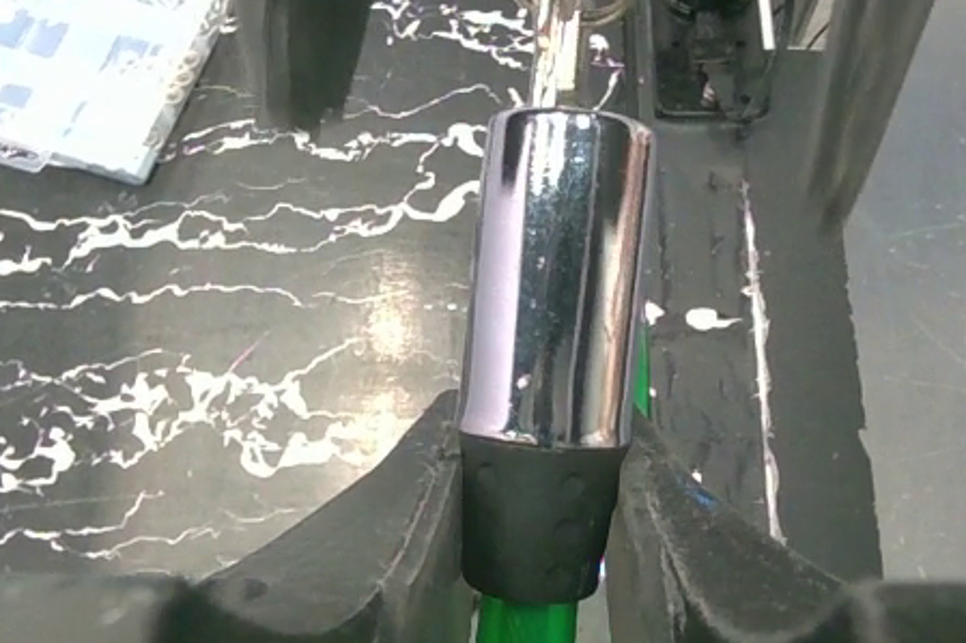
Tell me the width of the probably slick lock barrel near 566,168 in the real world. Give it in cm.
Close to 2.0 centimeters.
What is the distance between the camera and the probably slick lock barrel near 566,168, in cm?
10.5 centimeters, roughly.
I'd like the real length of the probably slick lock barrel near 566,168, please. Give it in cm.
I'd put the probably slick lock barrel near 566,168 at 5.7 centimeters.
